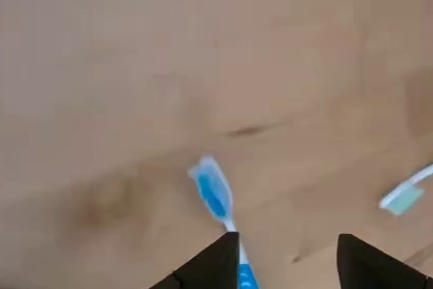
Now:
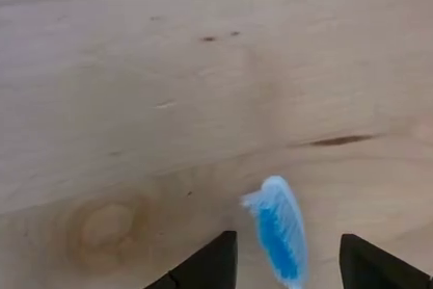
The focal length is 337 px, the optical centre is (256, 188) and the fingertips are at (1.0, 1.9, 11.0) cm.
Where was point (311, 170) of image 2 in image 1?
[230, 151]
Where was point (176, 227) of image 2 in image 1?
[149, 192]
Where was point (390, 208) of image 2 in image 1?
[287, 171]
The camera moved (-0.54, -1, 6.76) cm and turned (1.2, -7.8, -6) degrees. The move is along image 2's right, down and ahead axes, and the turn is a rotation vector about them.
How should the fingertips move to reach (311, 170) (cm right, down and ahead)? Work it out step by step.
Match in image 1: (230, 151)
Lens distortion: small
Corrected for the turn = (230, 151) rotated by (-1.2, 7.8, 6) degrees = (280, 158)
Parallax in x = 280 - 311 = -31 px
Pixels from centre = 280 - 256 = 24 px
Depth = (focal length · move right - pixels from centre · move ahead) / parallax = (337 · (-0.54) - 24 · 6.76) / (-31) = (-181.98 - 162.24) / (-31) = -344.22 / (-31) = 11.1 cm
Right of the camera = (x - centre x) · depth / focal length = (311 - 256) · 11.1 / 337 = 1.8 cm
Down from the camera = (y - centre y) · depth / focal length = (170 - 188) · 11.1 / 337 = -0.6 cm
Offset = (right, down, depth) - fingertips = (1.8, -0.6, 11.1) - (1.0, 1.9, 11.0) = (0.8, -2.5, 0.1) cm
Would closing now pinch that exact spot? no
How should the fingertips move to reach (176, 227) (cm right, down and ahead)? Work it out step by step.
Match in image 1: (149, 192)
Lens distortion: small
Corrected for the turn = (149, 192) rotated by (-1.2, 7.8, 6) degrees = (197, 190)
Parallax in y = 190 - 227 = -37 px
Pixels from centre = 190 - 188 = 2 px
Depth = (focal length · move down - pixels from centre · move ahead) / parallax = (337 · (-1) - 2 · 6.76) / (-37) = (-337 - 13.52) / (-37) = -350.52 / (-37) = 9.5 cm
Right of the camera = (x - centre x) · depth / focal length = (176 - 256) · 9.5 / 337 = -2.3 cm
Down from the camera = (y - centre y) · depth / focal length = (227 - 188) · 9.5 / 337 = 1.1 cm
Offset = (right, down, depth) - fingertips = (-2.3, 1.1, 9.5) - (1.0, 1.9, 11.0) = (-3.3, -0.8, -1.5) cm
Would closing now pinch that exact spot? maybe
